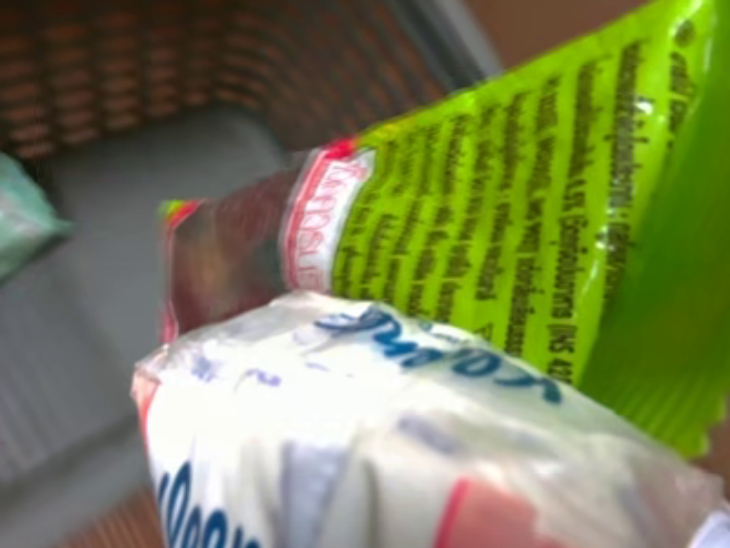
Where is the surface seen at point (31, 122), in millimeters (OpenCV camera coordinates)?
(-254, -116, 459)

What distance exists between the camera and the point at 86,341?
18.46 inches

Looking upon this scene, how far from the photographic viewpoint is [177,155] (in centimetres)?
54.2

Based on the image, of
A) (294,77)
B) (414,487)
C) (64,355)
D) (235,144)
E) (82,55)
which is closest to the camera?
(414,487)

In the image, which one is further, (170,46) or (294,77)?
(294,77)

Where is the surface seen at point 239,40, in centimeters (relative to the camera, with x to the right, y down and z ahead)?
(-10.6, -19.7, 50.5)

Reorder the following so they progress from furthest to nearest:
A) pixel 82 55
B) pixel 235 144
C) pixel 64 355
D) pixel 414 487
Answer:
pixel 235 144 > pixel 64 355 > pixel 82 55 > pixel 414 487

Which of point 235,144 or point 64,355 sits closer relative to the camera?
point 64,355

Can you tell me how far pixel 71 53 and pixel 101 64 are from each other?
0.03 m

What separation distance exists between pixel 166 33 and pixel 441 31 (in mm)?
216

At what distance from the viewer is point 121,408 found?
18.15 inches

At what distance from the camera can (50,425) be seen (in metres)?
0.44

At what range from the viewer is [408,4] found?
0.39m

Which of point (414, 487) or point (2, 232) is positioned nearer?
point (414, 487)

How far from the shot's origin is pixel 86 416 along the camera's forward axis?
452 mm

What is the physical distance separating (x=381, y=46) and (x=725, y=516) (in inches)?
21.85

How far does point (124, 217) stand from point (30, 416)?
0.17m

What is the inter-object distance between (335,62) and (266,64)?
0.09m

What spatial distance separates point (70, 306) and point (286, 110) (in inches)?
9.96

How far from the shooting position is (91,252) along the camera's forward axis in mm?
491

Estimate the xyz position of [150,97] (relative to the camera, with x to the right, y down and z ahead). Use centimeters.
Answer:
(-18.2, -15.0, 50.9)

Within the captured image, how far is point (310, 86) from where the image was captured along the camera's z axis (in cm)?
50.9

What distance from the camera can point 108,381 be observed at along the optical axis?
465mm
